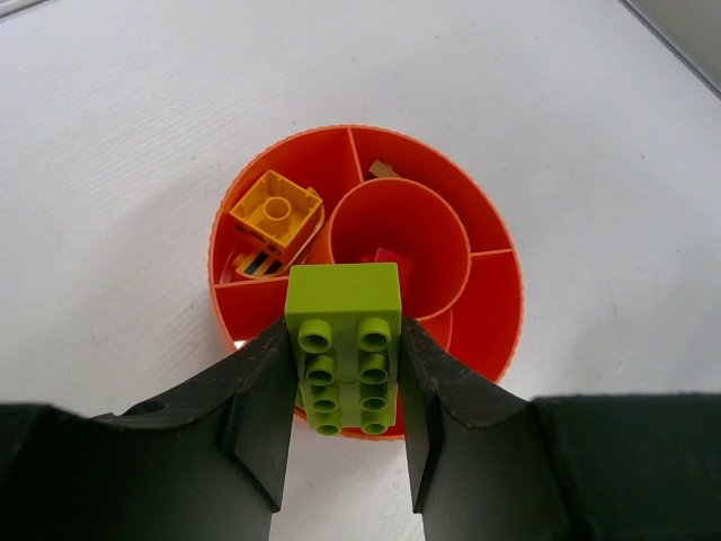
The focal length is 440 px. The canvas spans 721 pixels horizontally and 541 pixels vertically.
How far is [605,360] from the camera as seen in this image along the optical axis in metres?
0.34

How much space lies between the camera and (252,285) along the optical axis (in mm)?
179

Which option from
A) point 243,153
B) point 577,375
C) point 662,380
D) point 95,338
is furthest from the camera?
point 662,380

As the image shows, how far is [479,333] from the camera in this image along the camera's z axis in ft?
0.78

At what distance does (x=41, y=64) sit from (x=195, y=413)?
31.6 cm

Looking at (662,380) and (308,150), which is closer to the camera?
(308,150)

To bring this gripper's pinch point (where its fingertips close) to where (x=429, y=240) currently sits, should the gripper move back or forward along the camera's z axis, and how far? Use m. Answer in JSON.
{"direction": "forward", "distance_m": 0.052}

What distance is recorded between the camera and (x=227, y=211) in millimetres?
195

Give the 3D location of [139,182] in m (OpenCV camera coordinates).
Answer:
(-0.140, -0.059, 0.273)

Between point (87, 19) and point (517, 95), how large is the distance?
348 millimetres

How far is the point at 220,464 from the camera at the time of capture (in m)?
0.07

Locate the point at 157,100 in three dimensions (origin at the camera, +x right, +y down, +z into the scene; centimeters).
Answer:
(-13.9, -11.8, 29.4)

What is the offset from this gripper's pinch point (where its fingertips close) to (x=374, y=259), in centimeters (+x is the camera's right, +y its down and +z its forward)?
(1.1, -2.4, 5.3)

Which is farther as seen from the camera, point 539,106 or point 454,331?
point 539,106

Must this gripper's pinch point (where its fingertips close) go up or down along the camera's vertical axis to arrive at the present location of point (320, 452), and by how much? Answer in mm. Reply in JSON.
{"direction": "down", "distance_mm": 86}

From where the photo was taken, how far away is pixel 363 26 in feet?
1.22

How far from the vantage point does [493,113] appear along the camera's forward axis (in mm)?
387

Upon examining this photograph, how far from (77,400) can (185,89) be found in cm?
21.0

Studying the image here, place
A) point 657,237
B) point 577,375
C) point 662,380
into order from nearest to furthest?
point 577,375 < point 662,380 < point 657,237

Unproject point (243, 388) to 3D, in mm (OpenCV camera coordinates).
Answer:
(-23, 22, 85)

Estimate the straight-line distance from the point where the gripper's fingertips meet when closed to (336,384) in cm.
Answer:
2.0

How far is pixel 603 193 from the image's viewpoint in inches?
15.66

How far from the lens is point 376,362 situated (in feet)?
0.42

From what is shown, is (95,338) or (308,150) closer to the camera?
(308,150)

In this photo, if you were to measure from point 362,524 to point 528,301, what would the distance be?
7.69 inches

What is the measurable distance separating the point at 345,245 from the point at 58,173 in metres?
0.19

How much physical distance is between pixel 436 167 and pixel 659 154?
1.117 feet
